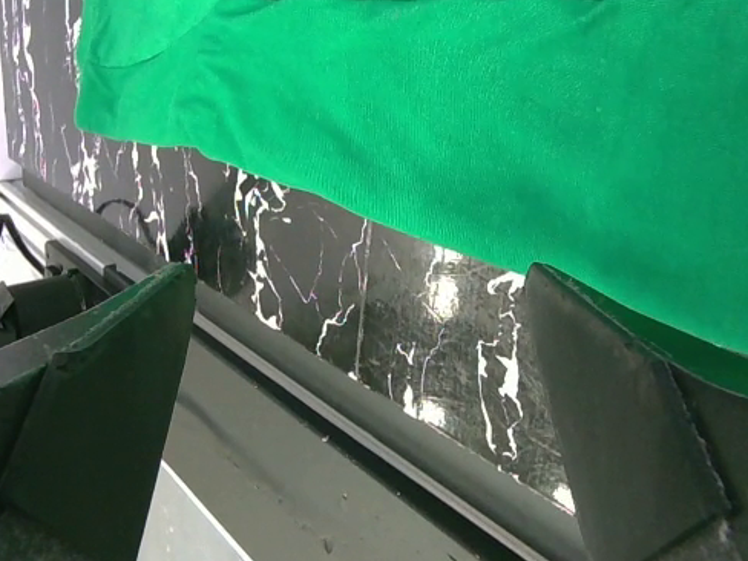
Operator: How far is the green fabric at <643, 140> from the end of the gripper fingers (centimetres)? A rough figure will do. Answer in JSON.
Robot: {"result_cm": 9}
